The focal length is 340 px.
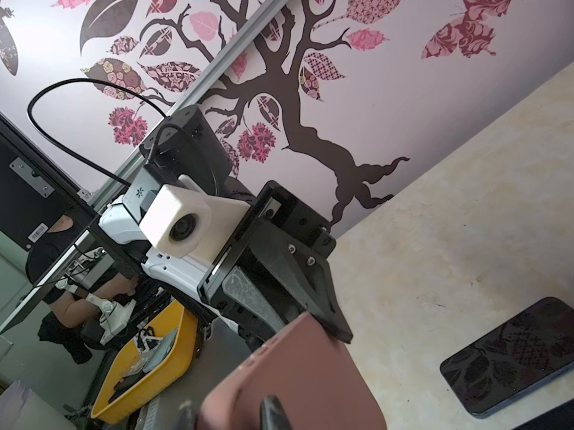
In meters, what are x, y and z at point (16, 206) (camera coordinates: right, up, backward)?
(-0.691, 0.021, -0.759)

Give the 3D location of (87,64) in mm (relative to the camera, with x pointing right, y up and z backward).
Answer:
(-413, 291, -644)

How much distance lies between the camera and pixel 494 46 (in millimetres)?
756

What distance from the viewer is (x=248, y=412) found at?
0.09 metres

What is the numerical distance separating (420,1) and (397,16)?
1.74 inches

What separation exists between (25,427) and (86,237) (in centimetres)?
79.2

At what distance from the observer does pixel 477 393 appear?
0.41 m

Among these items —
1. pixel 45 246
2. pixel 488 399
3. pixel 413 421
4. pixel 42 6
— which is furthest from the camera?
pixel 45 246

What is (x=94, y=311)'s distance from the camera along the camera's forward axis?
1318 mm

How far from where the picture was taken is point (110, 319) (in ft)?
4.16

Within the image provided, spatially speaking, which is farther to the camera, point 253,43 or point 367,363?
point 253,43

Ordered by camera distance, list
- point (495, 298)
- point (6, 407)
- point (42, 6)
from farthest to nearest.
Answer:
point (6, 407)
point (42, 6)
point (495, 298)

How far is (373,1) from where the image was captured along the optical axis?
2.266 feet

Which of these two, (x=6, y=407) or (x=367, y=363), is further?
(x=6, y=407)

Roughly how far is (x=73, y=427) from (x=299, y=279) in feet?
4.97

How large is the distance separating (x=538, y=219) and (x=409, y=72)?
37.1 cm

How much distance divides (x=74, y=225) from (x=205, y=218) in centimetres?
85.0

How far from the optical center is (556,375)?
382mm

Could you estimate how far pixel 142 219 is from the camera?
183 mm

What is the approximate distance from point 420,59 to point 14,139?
0.87m

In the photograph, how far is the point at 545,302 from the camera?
432 millimetres

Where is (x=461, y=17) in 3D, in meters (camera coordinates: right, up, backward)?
(0.324, 0.354, -0.727)

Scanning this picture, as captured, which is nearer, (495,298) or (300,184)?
(495,298)
